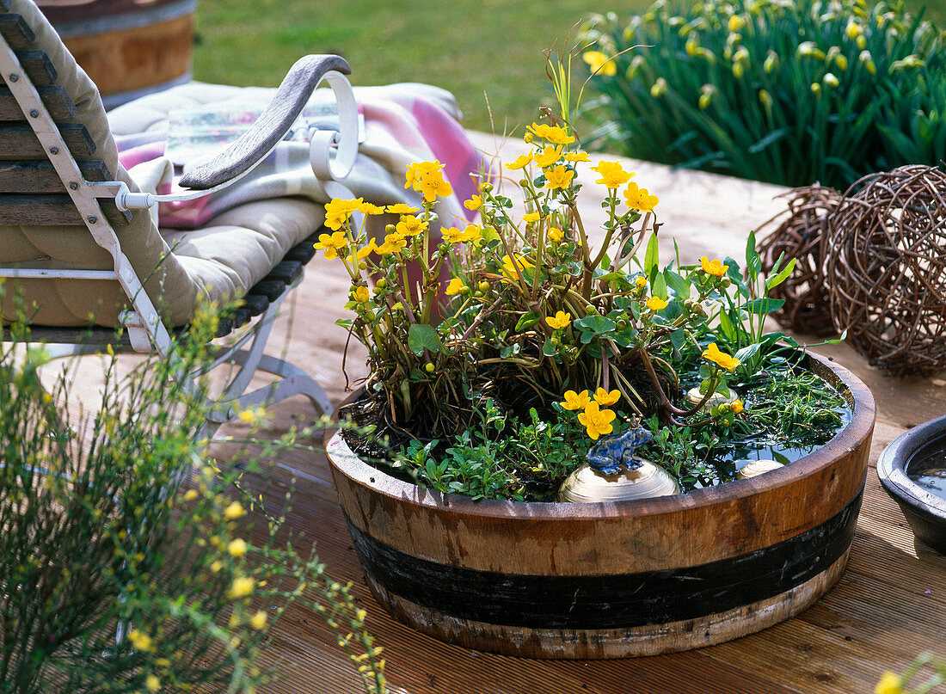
Is the pink striped blanket nearer than 5 meters to the camera or not?
yes
Kindly provide the distance between the small frog figurine @ [617, 450] and the wooden barrel tub @ [613, 552].
My estimate is 0.13 meters.
I want to know how far the wooden barrel tub @ [613, 552] is from the camera.
Somewhere near 1.62 meters.
Between the small frog figurine and point [291, 326], which is nearer the lens?
The closer one is the small frog figurine.
Quick check: how far is the gold floating ball @ [617, 484] from the pink striped blanket @ [287, 165]?
They're about 0.88 meters apart.
The gold floating ball @ [617, 484] is how far from the camera?
It's about 1.66 meters away.
From this vantage point, how far off is point [382, 321]?
1.84 meters.
